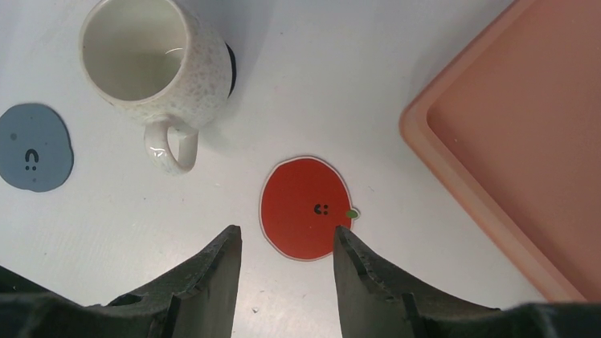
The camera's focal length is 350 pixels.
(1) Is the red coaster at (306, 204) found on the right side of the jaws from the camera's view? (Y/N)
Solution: Y
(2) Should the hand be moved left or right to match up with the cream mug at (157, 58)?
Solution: Left.
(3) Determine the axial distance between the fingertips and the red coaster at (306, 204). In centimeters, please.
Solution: 9.8 cm from the fingertips.
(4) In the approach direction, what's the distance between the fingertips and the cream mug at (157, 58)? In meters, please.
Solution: 0.194 m.
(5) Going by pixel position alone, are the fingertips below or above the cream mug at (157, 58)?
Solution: In the photo, the fingertips are below the cream mug at (157, 58).
